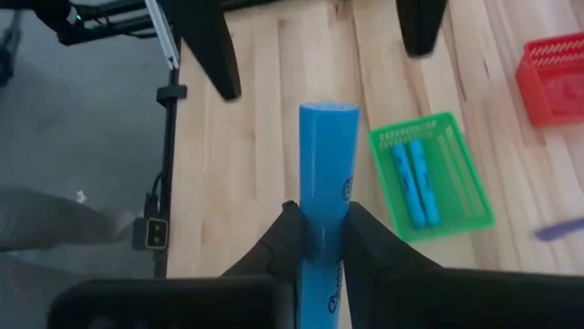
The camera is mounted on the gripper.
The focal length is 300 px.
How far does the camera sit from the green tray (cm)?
about 41.2cm
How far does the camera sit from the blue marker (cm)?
about 8.5cm
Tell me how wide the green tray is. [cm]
about 11.6cm
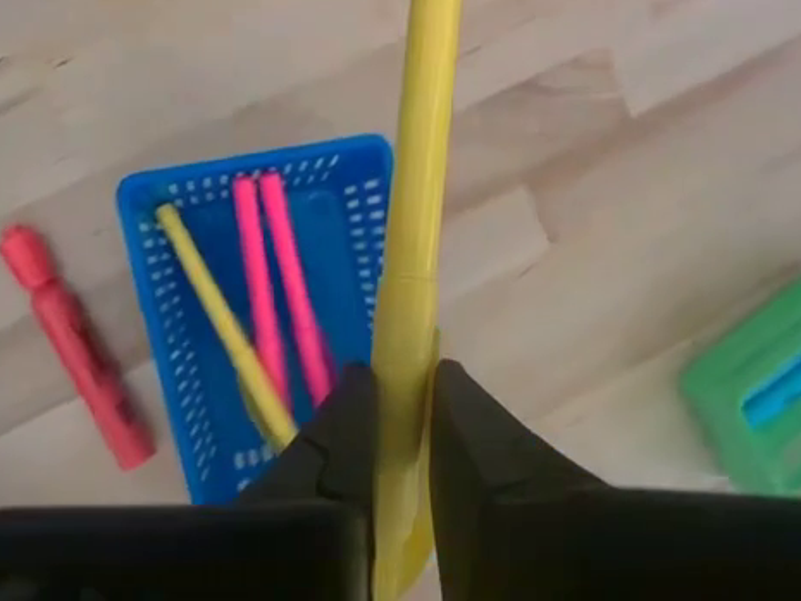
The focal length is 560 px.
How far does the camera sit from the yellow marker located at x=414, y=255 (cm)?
about 9.6cm
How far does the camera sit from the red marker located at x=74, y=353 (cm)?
about 25.2cm
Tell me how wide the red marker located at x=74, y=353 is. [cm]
about 1.9cm
